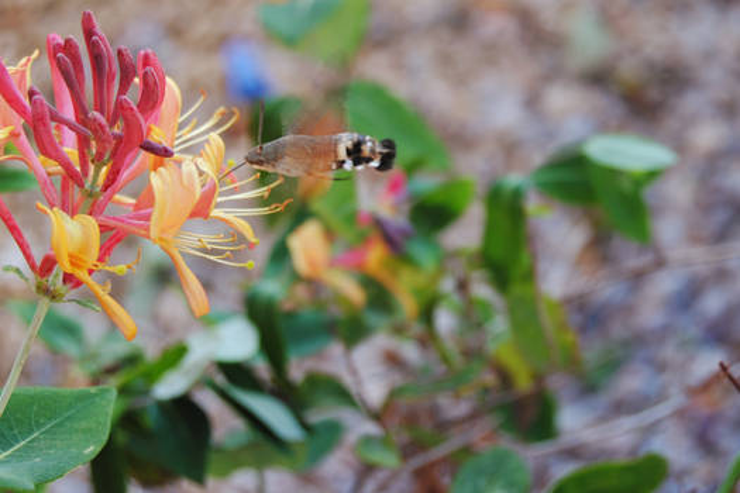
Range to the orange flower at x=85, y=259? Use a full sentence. Measured from the camera, the orange flower at x=85, y=259 is 23.3 cm away.
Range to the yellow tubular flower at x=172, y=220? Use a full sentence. Measured from the camera, the yellow tubular flower at x=172, y=220 is 23.5 cm away.
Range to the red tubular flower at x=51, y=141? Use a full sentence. Measured from the camera, the red tubular flower at x=51, y=141 is 23.9 cm away.
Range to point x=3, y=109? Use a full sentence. Measured from the camera, point x=3, y=109 is 25.0 cm away.
